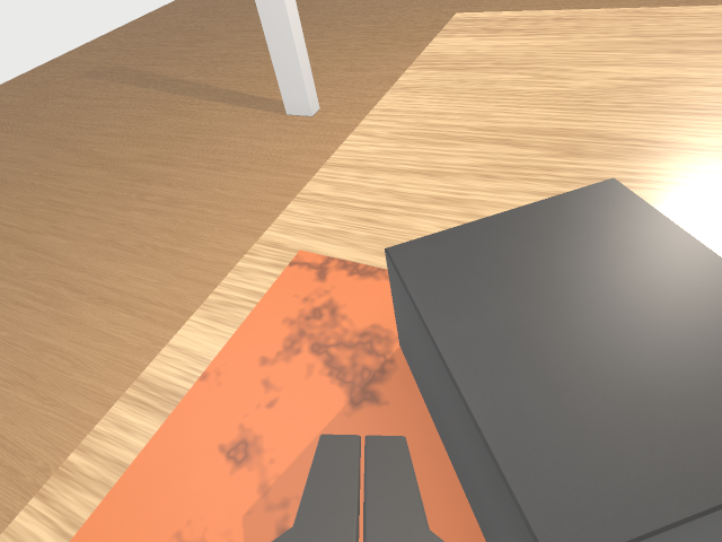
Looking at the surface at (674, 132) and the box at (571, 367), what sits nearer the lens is the box at (571, 367).
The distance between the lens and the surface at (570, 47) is 453 mm.
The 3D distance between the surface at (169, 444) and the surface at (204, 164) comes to 2247 mm.
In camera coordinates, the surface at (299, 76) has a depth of 2316 mm.
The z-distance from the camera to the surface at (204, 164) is 2264 mm.
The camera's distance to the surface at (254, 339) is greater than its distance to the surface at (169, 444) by 37 mm.
